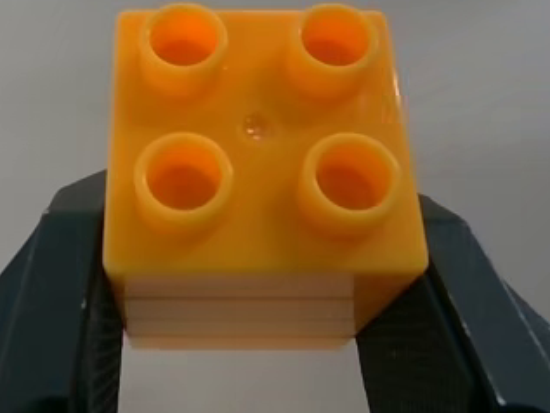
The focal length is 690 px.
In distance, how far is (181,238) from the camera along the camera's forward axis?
71 mm

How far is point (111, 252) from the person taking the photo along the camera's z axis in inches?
2.78

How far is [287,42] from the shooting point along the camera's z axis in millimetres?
78

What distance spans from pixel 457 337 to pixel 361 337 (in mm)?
22

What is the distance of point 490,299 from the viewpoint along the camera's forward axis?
0.071 metres

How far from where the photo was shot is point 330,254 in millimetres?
72

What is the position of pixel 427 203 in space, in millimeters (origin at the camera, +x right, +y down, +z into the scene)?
(18, 0, 85)

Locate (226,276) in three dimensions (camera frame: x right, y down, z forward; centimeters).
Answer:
(-0.5, 0.7, 7.1)

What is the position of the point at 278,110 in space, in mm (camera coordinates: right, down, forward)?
(0, -11, 77)

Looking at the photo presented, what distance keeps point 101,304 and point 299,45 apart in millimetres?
35

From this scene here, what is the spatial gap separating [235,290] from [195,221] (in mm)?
10

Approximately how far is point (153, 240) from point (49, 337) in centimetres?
1.5

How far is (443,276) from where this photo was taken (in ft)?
0.241

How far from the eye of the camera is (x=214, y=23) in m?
0.074

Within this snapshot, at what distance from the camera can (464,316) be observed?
0.226 ft

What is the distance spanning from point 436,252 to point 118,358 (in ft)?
0.123

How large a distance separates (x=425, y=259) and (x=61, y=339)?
3.7 cm

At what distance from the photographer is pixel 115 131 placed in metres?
0.074
